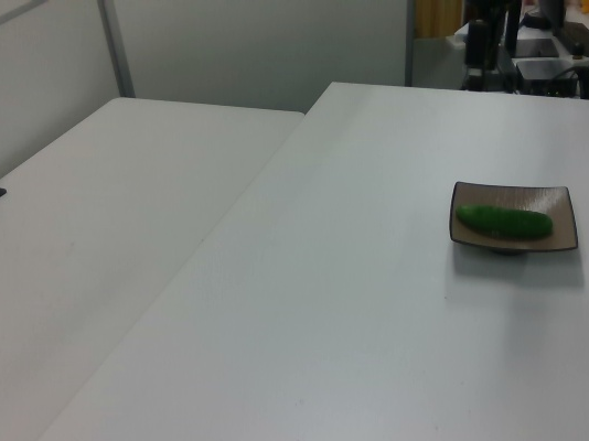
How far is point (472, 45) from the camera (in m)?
0.914
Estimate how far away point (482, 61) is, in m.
0.918
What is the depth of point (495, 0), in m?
0.905
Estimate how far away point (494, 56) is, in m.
1.023
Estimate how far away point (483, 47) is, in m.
0.910
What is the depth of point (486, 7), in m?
0.911
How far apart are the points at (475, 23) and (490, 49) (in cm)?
4.9
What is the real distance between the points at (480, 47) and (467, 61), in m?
0.025
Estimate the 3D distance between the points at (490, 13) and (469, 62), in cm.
6.9
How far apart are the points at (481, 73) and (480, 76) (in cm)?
0.6
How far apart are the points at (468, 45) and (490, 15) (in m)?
0.051
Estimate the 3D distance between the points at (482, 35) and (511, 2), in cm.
6.4
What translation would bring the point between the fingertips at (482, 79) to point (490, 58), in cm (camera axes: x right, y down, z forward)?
1.8, -3.8, 2.1
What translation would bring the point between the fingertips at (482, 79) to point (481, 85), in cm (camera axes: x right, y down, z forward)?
-1.4, 2.0, -4.5
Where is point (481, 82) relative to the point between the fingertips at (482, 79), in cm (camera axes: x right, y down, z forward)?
-1.5, 1.6, -4.7
